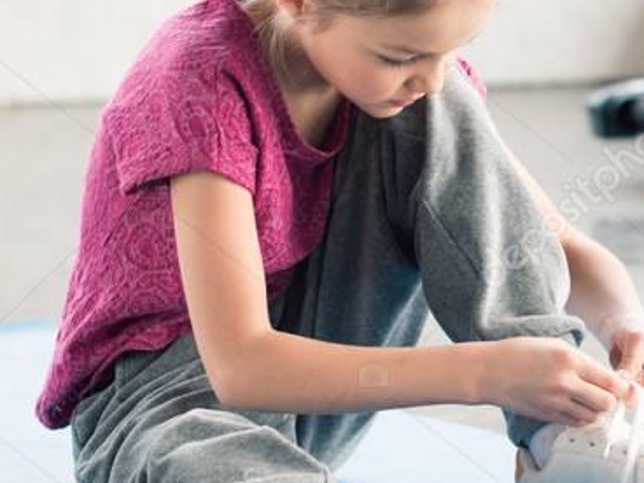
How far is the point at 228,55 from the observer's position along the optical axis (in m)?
1.60

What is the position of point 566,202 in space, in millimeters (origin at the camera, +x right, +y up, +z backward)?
(497, 81, -3947)

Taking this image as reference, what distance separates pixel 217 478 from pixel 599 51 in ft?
16.8

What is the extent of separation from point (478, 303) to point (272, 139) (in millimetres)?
218

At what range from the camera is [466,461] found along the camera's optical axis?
78.7 inches

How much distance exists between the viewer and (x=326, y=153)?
5.38 ft

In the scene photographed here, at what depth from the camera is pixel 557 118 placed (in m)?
5.40

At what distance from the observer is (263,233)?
1.62 meters

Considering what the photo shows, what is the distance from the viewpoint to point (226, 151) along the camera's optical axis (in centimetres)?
154

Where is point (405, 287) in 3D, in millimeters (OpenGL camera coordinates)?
(72, -40, -1695)

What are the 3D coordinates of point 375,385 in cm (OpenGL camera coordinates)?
(4, -11, -149)

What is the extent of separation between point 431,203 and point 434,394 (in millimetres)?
209

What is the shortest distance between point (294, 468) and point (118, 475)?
184mm

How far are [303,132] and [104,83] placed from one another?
450 cm

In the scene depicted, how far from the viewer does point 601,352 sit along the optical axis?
263 cm

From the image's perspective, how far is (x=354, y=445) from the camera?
5.95ft

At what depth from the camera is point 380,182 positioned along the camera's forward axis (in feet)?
5.43

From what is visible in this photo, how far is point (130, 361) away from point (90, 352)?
4 centimetres
